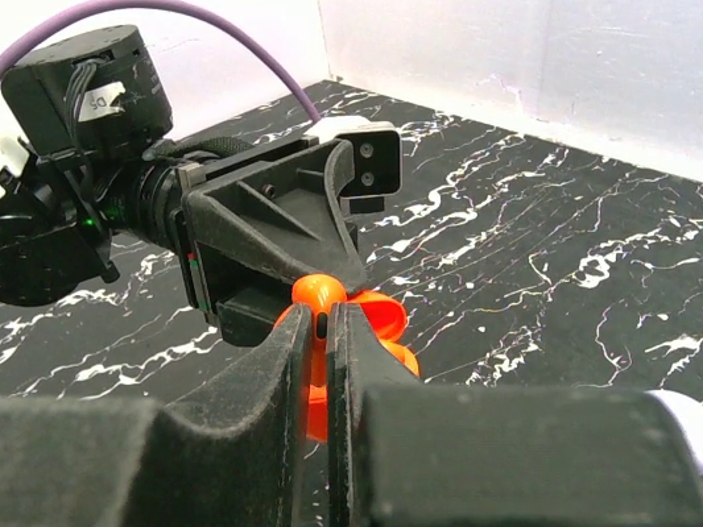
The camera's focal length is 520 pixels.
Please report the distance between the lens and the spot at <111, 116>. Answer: 25.3 cm
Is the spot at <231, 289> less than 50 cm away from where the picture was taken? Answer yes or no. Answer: yes
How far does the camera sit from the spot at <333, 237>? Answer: 21.1 cm
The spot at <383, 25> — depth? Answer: 74.3 cm
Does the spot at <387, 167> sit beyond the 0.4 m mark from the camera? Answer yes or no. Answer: no
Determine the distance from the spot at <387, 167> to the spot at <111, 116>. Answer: 15.4 cm
